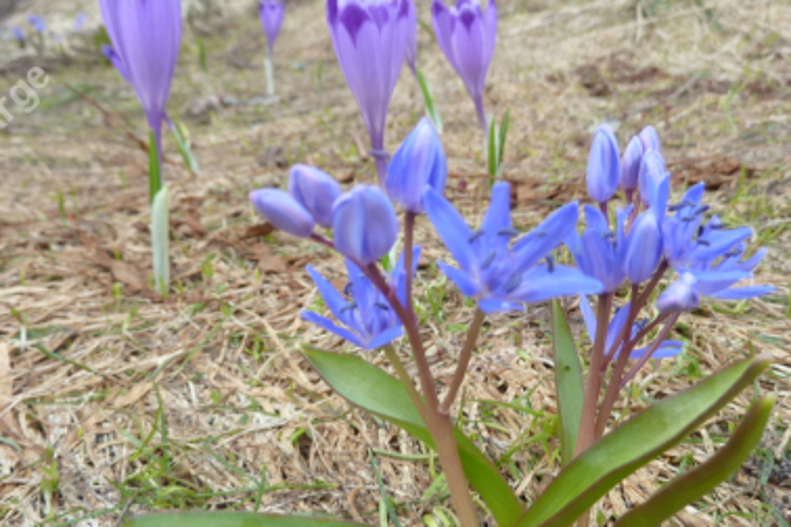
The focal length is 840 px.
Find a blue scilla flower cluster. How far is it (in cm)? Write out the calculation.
Location: (515, 254)
Edge pixels: (256, 208), (762, 254)
Apparent span = sqrt((762 - 256)^2 + (254 - 208)^2) = 508 px
True span: about 7.8 cm
Distance from the camera = focal length * true span / apparent span = 840 * 7.8 / 508 = 12.9 cm
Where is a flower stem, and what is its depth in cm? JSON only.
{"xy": [442, 436], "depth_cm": 13.6}
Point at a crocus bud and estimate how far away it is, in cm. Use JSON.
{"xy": [143, 26], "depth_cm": 23.4}
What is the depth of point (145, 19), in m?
0.233
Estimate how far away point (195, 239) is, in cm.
31.4
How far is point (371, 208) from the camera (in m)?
0.116
